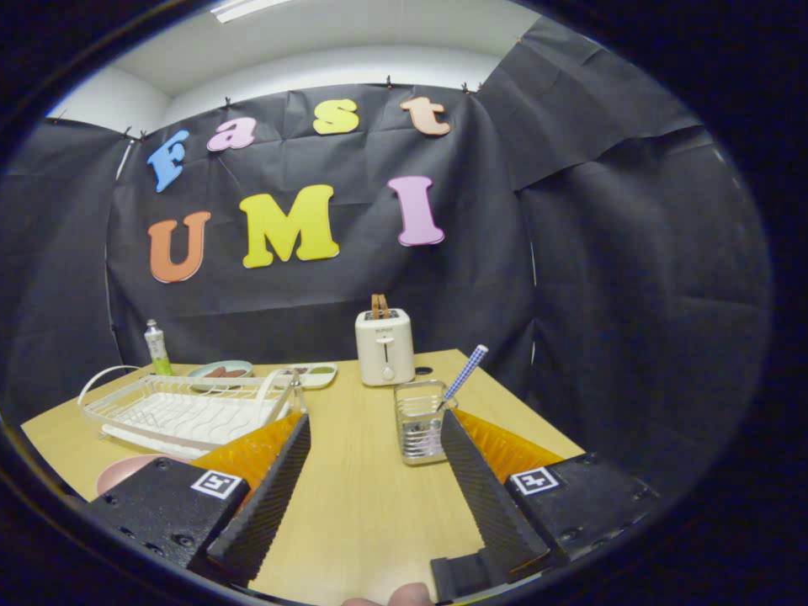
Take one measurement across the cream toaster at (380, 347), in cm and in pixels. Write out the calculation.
Physical span ≈ 12.1 cm
Edges: (356, 350), (412, 344)
Span in pixels = sqrt((412 - 356)^2 + (350 - 344)^2) = 56 px
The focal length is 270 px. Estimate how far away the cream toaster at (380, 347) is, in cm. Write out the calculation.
Depth = focal length * physical span / span in pixels = 270 * 12.1 / 56 = 58.3 cm
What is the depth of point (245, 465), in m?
0.080
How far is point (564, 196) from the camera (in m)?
0.630
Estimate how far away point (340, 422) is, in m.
0.431
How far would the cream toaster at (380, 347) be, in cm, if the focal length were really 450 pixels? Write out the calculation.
Depth = focal length * physical span / span in pixels = 450 * 12.1 / 56 = 97.2 cm
